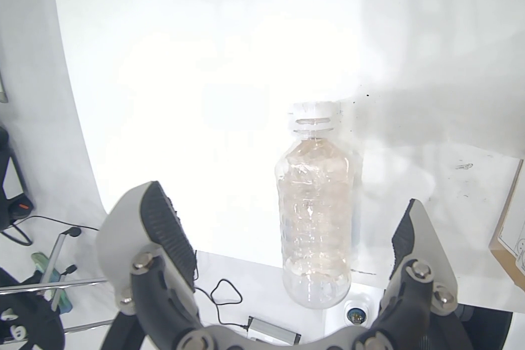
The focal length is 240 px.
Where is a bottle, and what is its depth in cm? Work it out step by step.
Position in the image: (315, 175)
Edges: (279, 208), (352, 203)
Apparent span = √((352 - 279)² + (208 - 203)²) = 73 px
Actual span ≈ 6.3 cm
Distance from the camera = focal length × actual span / apparent span = 240 × 6.3 / 73 = 20.7 cm
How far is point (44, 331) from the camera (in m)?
1.02
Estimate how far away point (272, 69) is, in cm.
20.9
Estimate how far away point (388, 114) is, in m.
0.20
